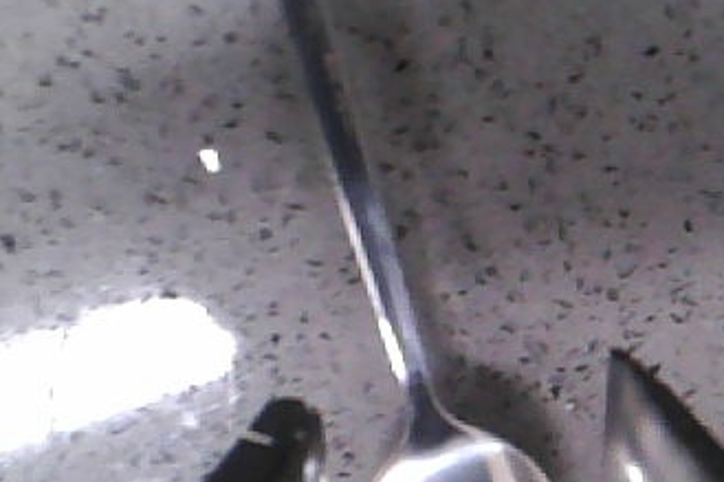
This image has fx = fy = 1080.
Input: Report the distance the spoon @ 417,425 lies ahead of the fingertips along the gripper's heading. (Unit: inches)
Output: roughly 2.6 in
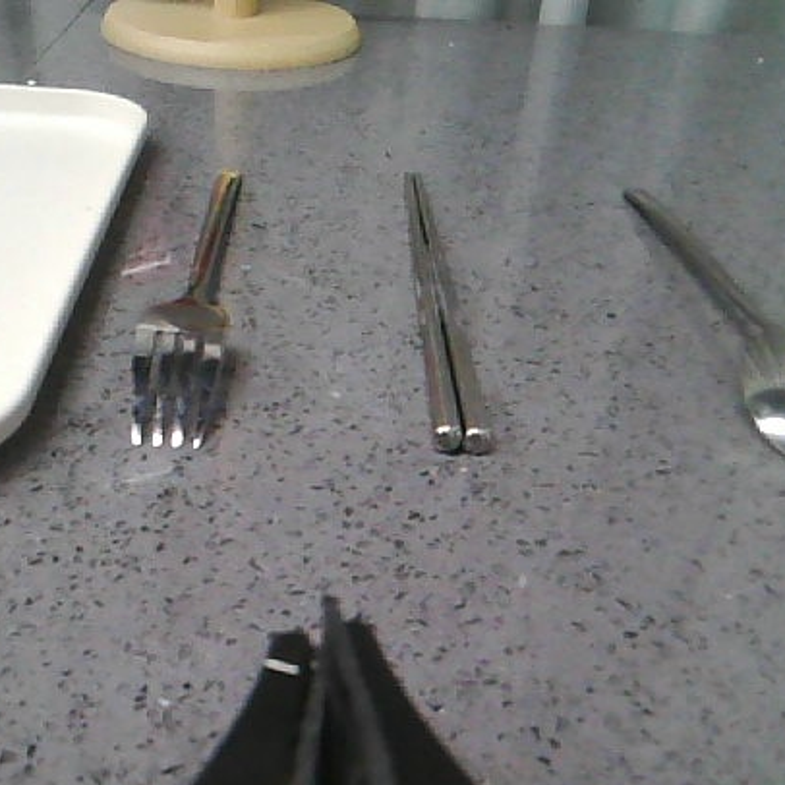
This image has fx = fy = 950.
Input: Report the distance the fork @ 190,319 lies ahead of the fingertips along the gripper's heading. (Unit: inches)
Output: roughly 5.8 in
